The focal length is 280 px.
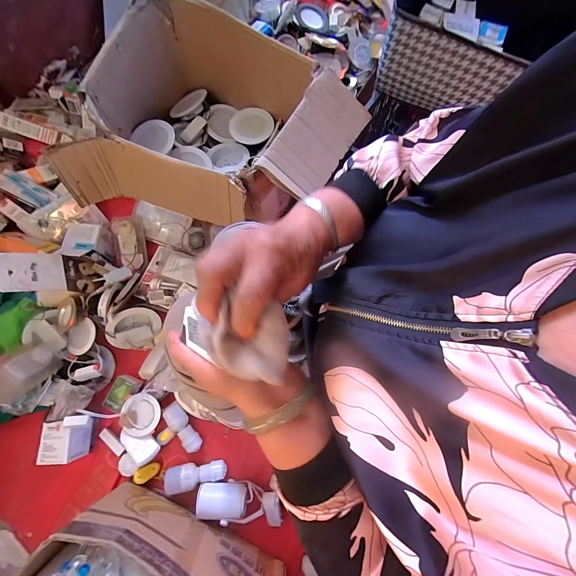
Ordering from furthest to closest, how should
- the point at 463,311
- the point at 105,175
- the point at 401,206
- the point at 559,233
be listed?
the point at 105,175, the point at 401,206, the point at 463,311, the point at 559,233

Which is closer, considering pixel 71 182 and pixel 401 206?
pixel 401 206

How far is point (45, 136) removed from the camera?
909 mm

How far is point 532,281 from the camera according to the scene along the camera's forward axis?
0.501 feet

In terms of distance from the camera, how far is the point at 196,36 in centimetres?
75.0

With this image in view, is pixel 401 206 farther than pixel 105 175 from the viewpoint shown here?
No

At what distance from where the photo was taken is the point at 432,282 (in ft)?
0.659

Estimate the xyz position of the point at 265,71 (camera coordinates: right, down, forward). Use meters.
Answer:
(-0.060, -0.590, 0.756)

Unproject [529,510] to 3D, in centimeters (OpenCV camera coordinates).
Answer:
(11.2, 10.4, 12.9)

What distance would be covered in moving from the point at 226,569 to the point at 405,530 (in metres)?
0.590

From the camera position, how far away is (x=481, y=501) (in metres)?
0.143

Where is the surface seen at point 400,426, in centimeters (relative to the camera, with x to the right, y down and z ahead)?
(7.9, 9.7, 19.5)

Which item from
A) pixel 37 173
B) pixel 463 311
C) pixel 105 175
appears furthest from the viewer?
pixel 37 173

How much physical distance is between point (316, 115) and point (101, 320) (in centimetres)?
74.2

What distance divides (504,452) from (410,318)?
0.093m

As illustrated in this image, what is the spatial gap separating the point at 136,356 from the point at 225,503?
468 mm

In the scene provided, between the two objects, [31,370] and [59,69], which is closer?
[31,370]

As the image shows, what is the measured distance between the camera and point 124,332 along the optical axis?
0.753 m

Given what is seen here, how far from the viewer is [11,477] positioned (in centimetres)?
71.8

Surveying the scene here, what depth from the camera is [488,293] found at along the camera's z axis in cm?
17.0

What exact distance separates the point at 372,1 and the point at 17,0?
1.344 m

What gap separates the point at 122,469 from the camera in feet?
2.292

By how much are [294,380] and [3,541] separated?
39.01 inches
